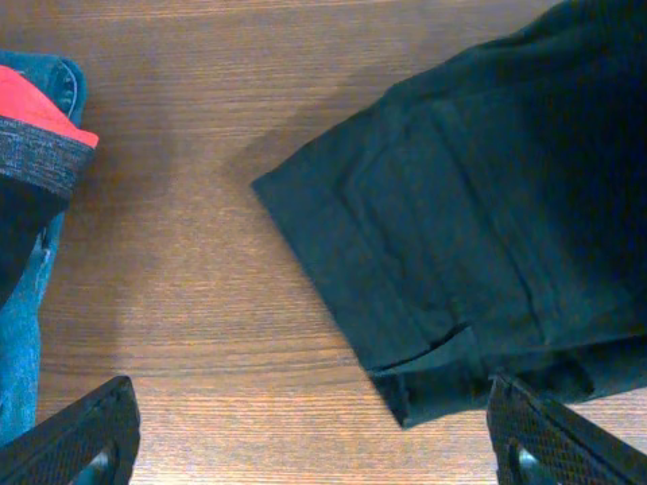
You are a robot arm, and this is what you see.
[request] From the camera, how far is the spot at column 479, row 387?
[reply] The z-distance from the camera to the spot at column 479, row 387 is 25.9cm.
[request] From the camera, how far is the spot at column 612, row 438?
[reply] The z-distance from the camera to the spot at column 612, row 438 is 6.6cm.
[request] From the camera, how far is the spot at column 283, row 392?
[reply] The z-distance from the camera to the spot at column 283, row 392 is 27.3cm.
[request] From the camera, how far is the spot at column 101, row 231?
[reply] The z-distance from the camera to the spot at column 101, row 231 is 30.5cm.
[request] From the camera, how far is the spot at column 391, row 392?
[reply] The z-distance from the camera to the spot at column 391, row 392 is 26.7cm.
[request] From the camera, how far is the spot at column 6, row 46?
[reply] The z-distance from the camera to the spot at column 6, row 46 is 34.4cm.
